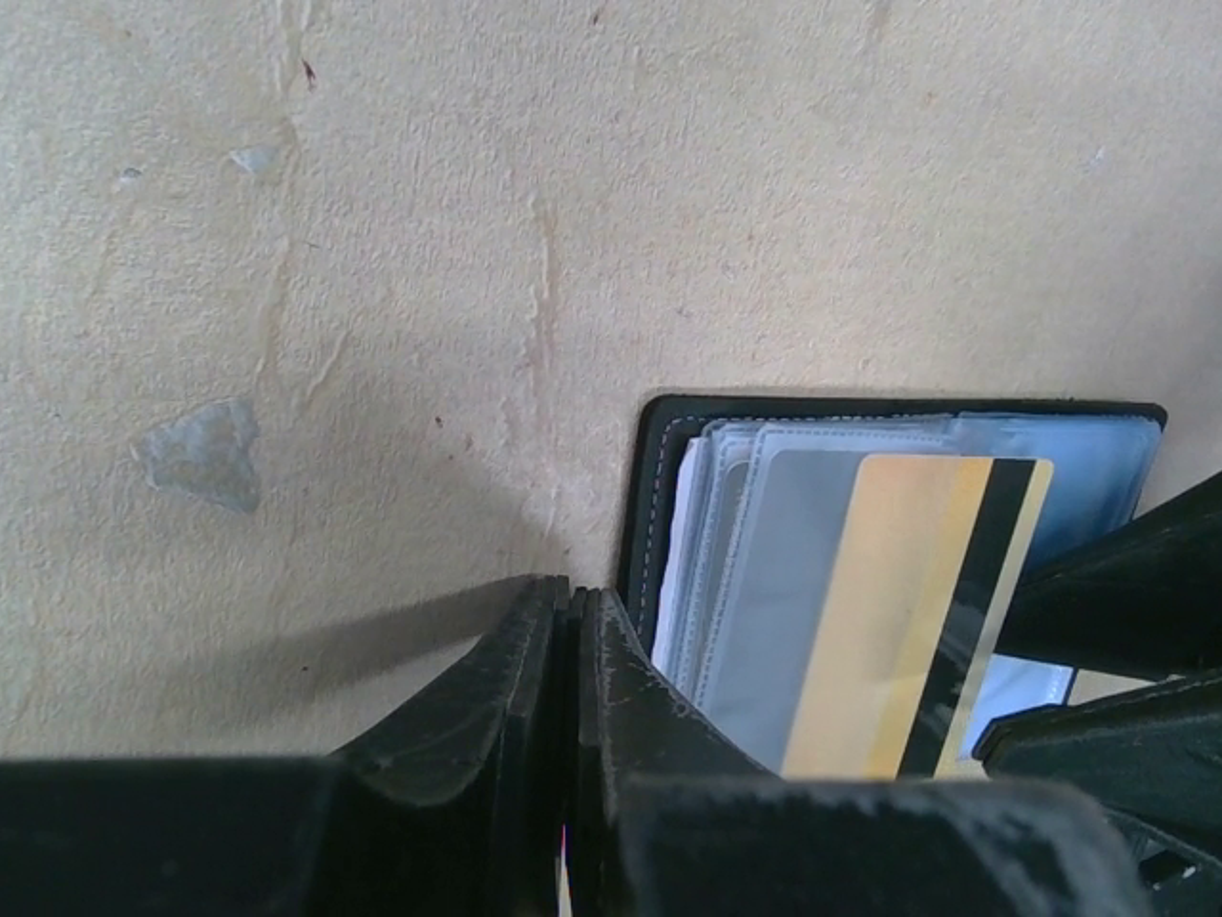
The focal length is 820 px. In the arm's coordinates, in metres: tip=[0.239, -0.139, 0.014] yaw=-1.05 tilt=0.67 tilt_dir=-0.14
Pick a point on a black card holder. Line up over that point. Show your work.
Black card holder: at (673, 419)
Spot straight below the gripper: (558, 585)
Error right in the image: about 0.022 m
Error up in the image: about 0.030 m
Image right, in the arm's axes = (cos(yaw), sin(yaw)) = (cos(-1.05), sin(-1.05)) = (0.498, -0.867)
Image up, in the arm's axes = (-sin(yaw), cos(yaw)) = (0.867, 0.498)
Move = error right * image right + error up * image up = 0.022 * (0.498, -0.867) + 0.030 * (0.867, 0.498) = (0.037, -0.004) m
Target = tip + move = (0.239, -0.139) + (0.037, -0.004) = (0.276, -0.143) m
Length of the move = sqrt(0.037^2 + (-0.004)^2) = 0.037 m
Lined up before moving (within 0.02 m)? 0.037 >= 0.02, so no
